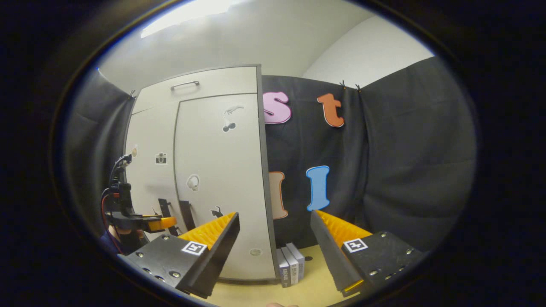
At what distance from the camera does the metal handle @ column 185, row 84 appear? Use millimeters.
329 mm
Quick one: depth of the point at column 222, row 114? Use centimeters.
33.3 cm
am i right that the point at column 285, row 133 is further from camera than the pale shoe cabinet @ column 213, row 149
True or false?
true
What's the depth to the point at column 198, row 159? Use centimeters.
30.5 cm
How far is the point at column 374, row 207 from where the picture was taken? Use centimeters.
66.1 cm
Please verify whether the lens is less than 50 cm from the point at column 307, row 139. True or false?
false
